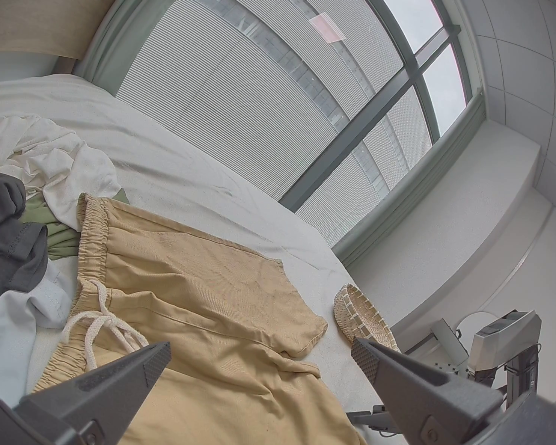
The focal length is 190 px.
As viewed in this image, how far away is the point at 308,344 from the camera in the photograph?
0.325 meters

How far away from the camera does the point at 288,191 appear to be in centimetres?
152.4

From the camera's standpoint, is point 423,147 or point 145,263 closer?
point 145,263

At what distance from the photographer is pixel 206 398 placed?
0.142m

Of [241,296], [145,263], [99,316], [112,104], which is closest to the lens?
[99,316]

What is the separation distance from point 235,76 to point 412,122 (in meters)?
1.500

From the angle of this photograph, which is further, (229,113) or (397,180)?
(397,180)

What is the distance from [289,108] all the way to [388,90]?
0.839 m

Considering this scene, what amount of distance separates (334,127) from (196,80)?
3.195ft

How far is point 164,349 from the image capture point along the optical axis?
0.070m

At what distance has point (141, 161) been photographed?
405 mm

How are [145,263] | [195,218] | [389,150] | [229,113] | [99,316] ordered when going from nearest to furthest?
1. [99,316]
2. [145,263]
3. [195,218]
4. [229,113]
5. [389,150]

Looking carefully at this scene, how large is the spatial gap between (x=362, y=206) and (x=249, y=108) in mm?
1267

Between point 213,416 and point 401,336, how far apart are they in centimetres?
258.7

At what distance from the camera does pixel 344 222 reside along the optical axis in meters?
1.782

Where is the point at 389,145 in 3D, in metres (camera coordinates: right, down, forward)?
(0.930, -0.656, 1.484)

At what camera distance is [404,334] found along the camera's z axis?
6.108 ft

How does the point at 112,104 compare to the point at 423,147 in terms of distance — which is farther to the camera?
the point at 423,147

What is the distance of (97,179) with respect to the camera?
218 mm

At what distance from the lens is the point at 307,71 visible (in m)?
1.071

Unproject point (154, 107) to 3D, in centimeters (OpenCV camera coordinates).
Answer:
(-64.0, -64.2, 84.5)

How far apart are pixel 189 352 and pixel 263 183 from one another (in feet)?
4.286

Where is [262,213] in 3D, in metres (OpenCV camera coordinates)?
(-0.066, -0.041, 0.832)
